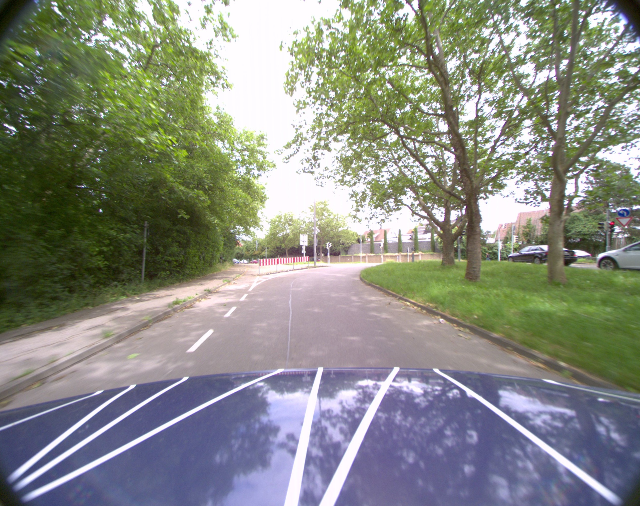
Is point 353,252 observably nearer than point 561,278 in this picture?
No

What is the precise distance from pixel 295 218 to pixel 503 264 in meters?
42.1

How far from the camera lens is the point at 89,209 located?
6.15 meters

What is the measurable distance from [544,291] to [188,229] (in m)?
15.7

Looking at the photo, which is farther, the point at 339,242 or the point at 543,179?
the point at 339,242

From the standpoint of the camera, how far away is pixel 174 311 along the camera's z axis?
6237 mm

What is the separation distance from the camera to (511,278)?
30.8ft

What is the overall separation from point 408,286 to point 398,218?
49.4 feet

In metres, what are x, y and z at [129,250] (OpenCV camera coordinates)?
(-6.68, -0.18, 7.81)

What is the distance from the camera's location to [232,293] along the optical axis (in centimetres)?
955

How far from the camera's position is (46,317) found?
195 inches

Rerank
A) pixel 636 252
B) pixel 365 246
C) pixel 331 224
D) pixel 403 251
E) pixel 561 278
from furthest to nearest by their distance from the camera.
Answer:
1. pixel 365 246
2. pixel 403 251
3. pixel 331 224
4. pixel 636 252
5. pixel 561 278

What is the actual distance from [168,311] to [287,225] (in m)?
47.4

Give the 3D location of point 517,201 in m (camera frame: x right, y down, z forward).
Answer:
(7.83, -2.14, 8.96)

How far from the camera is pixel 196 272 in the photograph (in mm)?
13980

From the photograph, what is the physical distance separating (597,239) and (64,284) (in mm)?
58450

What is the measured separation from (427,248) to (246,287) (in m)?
45.9

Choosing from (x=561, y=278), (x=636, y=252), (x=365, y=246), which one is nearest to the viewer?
(x=561, y=278)

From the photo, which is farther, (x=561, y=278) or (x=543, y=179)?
(x=543, y=179)

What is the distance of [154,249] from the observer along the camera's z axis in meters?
9.98

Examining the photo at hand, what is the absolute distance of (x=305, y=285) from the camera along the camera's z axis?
37.0ft

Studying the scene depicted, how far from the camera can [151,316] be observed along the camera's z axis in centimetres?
571

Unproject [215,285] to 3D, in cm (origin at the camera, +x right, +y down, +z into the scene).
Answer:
(-545, 153, 1158)
